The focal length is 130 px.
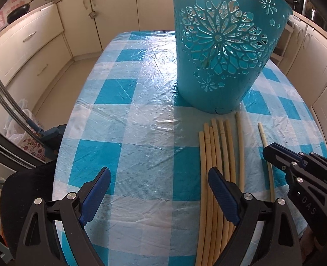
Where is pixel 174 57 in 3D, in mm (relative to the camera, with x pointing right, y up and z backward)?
(23, 148, -231)

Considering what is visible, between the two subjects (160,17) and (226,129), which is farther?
(160,17)

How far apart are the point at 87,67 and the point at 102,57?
3.274 ft

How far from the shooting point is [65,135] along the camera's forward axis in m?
0.14

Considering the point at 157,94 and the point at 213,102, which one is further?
the point at 157,94

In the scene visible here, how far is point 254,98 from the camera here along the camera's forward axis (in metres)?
0.18

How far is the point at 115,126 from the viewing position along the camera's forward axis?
0.495 ft

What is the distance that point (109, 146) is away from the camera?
13.8 centimetres

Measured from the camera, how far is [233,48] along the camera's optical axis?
8.0 cm

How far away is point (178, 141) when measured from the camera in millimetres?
143

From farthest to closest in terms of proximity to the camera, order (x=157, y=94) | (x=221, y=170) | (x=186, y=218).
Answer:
(x=157, y=94)
(x=221, y=170)
(x=186, y=218)

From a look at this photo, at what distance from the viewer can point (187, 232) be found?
0.10 metres

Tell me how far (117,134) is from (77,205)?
9.6 cm

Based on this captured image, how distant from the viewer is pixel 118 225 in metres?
0.10

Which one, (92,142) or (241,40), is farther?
(92,142)

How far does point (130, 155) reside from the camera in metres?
0.13

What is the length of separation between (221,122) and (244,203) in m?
0.11

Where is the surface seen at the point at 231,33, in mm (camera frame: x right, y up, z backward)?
(52, 74, -69)

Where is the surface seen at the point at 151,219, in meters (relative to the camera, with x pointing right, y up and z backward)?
(-0.010, -0.077, -0.101)

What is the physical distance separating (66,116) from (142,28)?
0.85 meters

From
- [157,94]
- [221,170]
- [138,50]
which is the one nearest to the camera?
[221,170]

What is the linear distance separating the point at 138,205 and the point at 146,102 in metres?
0.12

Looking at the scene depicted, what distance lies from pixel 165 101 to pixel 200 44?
91 mm
